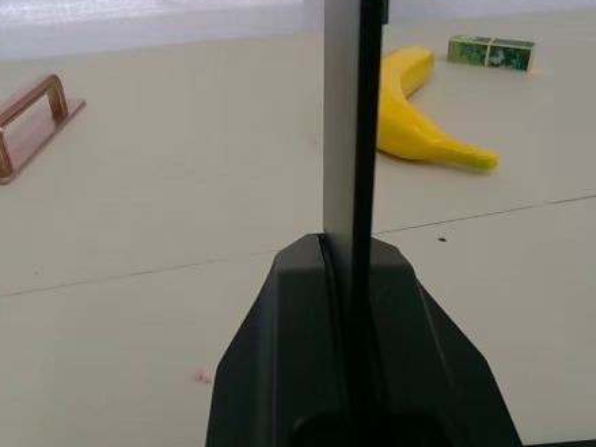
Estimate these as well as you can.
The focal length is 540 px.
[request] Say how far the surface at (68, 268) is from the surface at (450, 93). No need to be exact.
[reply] 31 cm
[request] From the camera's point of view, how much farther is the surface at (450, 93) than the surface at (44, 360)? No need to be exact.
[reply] 22 cm
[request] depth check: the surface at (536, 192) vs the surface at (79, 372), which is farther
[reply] The surface at (536, 192)
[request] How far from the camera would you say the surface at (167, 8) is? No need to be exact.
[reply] 67 cm
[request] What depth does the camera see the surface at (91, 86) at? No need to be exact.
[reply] 46 cm
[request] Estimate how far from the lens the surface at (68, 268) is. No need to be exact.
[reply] 25 cm
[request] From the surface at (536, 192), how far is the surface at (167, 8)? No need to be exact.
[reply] 55 cm
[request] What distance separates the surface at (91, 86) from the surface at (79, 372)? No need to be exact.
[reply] 34 cm
